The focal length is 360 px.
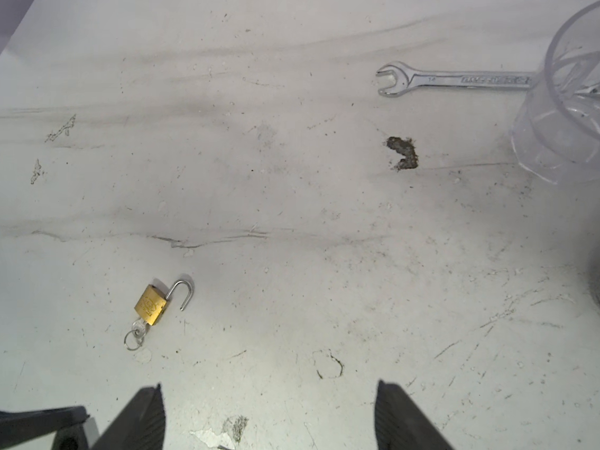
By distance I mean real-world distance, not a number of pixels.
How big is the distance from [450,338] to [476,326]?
0.063 ft

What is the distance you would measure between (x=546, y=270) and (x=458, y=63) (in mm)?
163

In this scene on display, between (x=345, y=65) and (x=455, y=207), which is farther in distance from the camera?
(x=345, y=65)

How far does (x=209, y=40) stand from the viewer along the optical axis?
36.0 cm

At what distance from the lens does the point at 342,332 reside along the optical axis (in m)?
0.285

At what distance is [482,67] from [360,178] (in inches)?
5.04

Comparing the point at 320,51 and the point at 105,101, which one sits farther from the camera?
the point at 105,101

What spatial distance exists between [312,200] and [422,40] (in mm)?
162

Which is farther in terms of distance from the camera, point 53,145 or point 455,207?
point 53,145

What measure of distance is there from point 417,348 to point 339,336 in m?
0.056

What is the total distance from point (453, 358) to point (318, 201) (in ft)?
0.476

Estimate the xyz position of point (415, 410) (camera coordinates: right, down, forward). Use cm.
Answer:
(2.6, 3.9, 8.7)

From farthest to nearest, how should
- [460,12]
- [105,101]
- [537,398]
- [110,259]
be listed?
[105,101], [110,259], [460,12], [537,398]

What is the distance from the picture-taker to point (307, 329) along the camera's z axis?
29.1cm

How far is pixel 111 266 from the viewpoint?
0.337 m

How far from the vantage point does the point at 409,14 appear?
31.9 centimetres

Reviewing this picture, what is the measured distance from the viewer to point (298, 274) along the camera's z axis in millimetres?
299

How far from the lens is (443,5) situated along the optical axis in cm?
31.4

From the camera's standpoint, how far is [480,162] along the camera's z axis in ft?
0.941

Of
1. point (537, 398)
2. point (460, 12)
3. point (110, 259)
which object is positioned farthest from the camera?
point (110, 259)

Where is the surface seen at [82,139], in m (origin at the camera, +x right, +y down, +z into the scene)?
(-0.246, -0.091, 0.373)

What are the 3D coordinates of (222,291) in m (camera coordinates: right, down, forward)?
(-0.069, 0.054, 0.310)

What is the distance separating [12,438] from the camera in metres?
0.102
